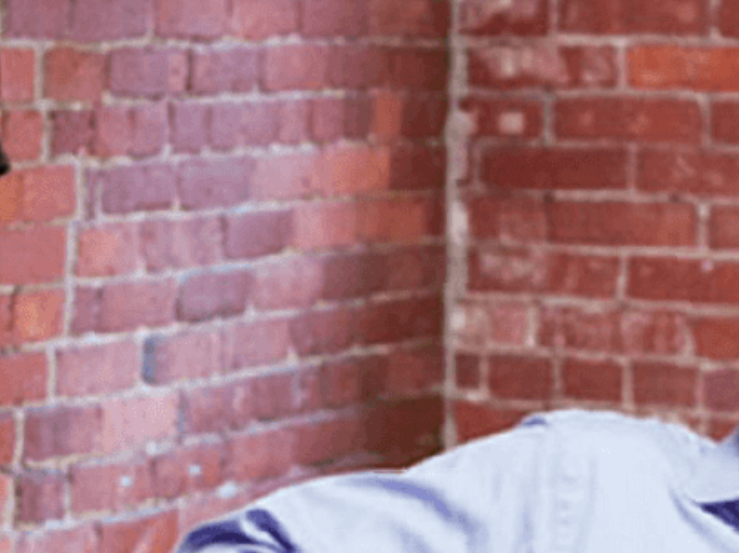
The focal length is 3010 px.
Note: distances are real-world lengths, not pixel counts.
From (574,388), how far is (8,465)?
0.53 m

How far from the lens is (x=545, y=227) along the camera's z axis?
9.15 feet

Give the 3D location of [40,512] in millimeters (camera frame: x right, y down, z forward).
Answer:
(-298, 214, 2732)

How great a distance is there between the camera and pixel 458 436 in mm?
2796

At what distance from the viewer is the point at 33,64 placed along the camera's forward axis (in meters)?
2.66

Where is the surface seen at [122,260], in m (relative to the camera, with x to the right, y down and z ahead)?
(-0.22, -0.01, 2.73)

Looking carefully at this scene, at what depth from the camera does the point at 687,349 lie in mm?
2735

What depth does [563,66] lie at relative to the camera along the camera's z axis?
2.79 meters

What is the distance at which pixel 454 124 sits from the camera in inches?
111

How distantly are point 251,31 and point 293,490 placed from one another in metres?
0.44

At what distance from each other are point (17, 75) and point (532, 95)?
48 cm

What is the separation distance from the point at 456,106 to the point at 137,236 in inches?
12.8

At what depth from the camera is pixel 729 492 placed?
2.54 m

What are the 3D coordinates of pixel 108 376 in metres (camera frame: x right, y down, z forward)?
(-0.24, 0.09, 2.74)

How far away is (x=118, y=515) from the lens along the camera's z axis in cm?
276

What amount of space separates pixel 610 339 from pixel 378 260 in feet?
0.75

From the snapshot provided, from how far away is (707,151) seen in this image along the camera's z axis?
8.99 feet

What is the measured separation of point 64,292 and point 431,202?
0.36 m
